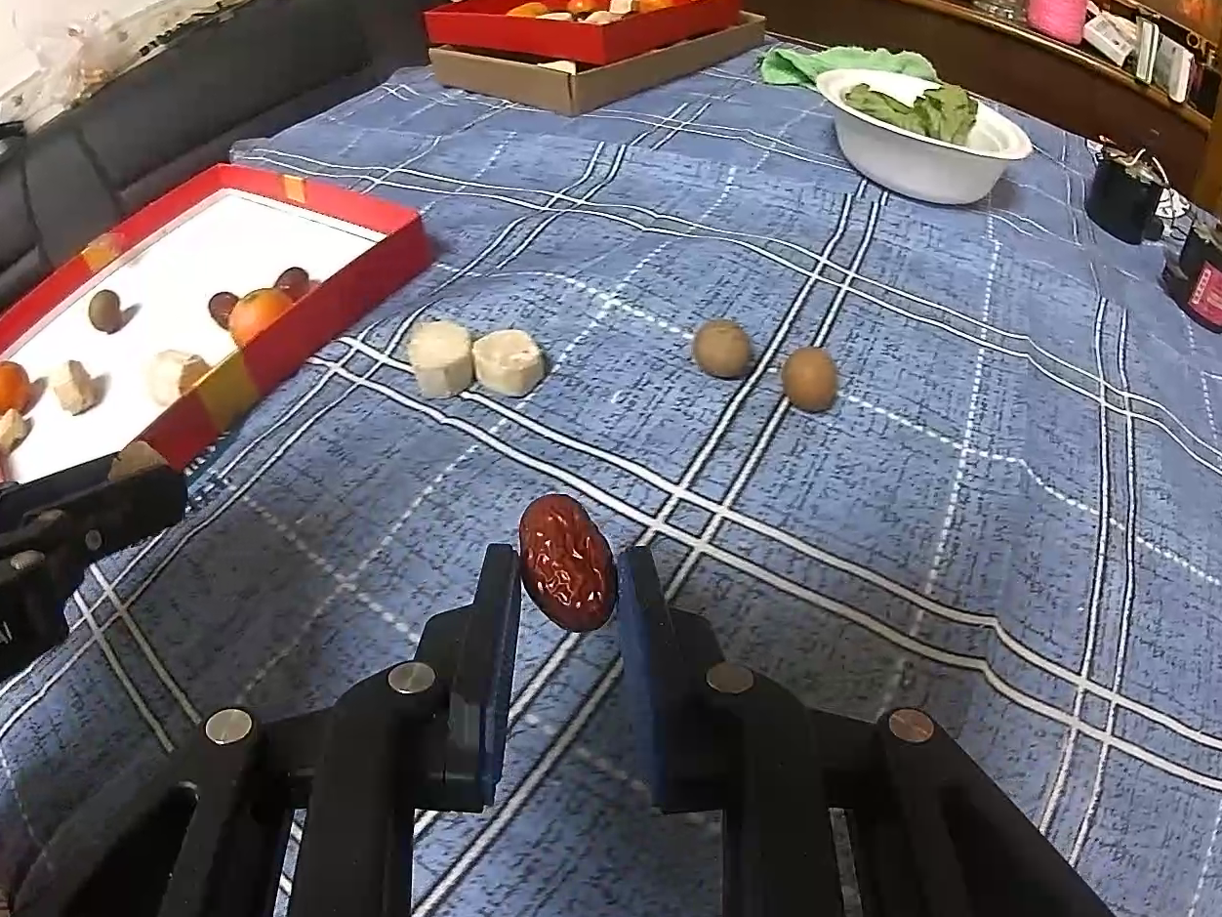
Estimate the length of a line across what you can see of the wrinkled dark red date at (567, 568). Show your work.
Actual size ≈ 3.0 cm
Edge pixels: (534, 501), (597, 629)
Apparent size = √((597 − 534)² + (629 − 501)²) = 143 px
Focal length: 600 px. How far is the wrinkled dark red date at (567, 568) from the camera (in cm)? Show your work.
Distance from the camera = focal length × actual size / apparent size = 600 × 3.0 / 143 = 12.6 cm
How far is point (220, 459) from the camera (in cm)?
22.4
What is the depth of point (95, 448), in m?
0.23
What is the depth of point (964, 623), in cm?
14.5
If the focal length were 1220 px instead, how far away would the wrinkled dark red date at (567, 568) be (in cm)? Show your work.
Distance from the camera = focal length × actual size / apparent size = 1220 × 3.0 / 143 = 25.6 cm
